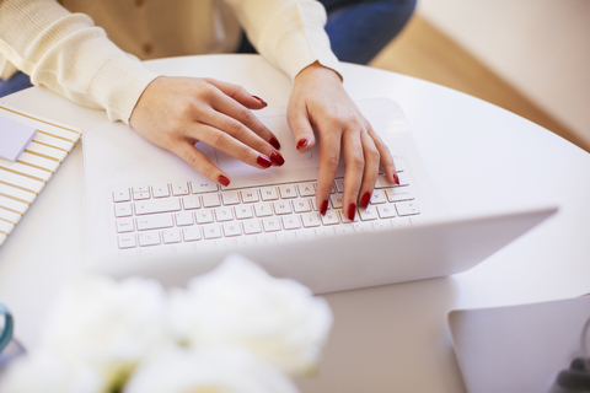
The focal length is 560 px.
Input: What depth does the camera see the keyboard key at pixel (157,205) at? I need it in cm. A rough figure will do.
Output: The camera is 52 cm from the keyboard key at pixel (157,205).
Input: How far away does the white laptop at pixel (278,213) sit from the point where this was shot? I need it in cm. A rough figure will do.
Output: It's about 53 cm away.
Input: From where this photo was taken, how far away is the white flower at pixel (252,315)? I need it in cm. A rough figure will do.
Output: It's 27 cm away.
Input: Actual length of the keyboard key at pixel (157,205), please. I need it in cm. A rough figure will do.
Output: Somewhere around 4 cm.
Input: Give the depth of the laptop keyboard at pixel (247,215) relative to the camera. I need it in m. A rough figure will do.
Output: About 0.53 m.
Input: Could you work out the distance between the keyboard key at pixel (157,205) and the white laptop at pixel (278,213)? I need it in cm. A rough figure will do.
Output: I get 11 cm.
